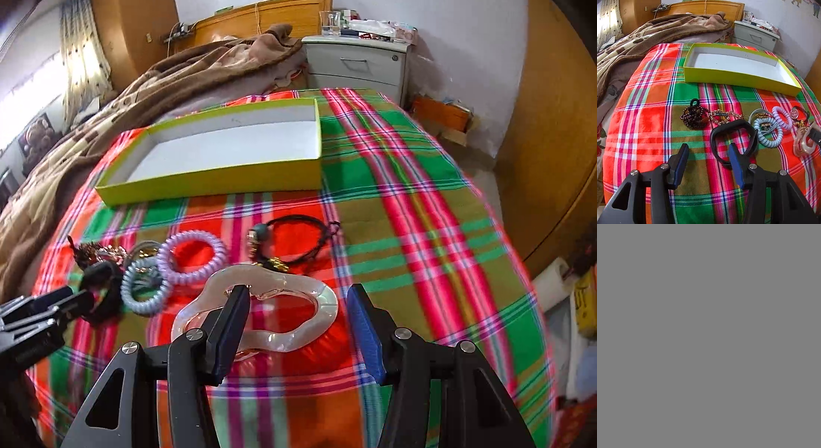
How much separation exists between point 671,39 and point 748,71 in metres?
0.416

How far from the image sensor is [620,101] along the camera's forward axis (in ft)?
0.520

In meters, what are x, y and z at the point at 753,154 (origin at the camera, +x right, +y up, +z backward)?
(0.060, -0.057, -0.126)

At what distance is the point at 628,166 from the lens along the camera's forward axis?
97 mm

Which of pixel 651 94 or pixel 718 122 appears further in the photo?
pixel 651 94

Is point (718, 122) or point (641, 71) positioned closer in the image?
point (718, 122)

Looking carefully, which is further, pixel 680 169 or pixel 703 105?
pixel 703 105

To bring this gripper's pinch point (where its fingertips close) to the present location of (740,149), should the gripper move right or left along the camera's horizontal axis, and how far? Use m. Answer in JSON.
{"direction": "right", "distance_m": 0.043}

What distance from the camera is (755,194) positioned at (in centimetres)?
4.6

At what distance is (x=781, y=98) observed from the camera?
0.652 ft

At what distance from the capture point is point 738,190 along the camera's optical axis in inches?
3.83

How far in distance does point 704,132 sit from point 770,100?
0.487ft

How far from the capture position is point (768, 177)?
6.3 centimetres

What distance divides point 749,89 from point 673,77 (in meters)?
0.156

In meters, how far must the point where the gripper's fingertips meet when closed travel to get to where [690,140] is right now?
0.024

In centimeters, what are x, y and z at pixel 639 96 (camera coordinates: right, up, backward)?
(-12.9, 3.1, -16.7)

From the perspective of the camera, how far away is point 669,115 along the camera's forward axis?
149 millimetres

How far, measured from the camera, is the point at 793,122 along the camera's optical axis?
16.5 cm

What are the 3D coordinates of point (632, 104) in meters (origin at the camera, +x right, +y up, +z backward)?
(-0.138, 0.016, -0.155)

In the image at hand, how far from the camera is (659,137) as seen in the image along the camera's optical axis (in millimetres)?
128

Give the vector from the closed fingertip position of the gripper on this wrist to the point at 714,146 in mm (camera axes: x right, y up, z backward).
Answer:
(9, -1, 0)

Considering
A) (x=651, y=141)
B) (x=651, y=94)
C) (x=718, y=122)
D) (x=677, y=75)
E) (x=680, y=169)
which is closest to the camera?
(x=680, y=169)

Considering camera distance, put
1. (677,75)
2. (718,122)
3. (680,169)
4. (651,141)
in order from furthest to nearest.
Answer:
(677,75)
(718,122)
(651,141)
(680,169)

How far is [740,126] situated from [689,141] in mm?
69

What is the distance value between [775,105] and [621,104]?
30.3 centimetres

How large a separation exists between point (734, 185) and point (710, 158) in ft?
0.149

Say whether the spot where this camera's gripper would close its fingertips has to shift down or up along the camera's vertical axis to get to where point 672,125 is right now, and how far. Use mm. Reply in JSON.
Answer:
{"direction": "up", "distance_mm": 24}
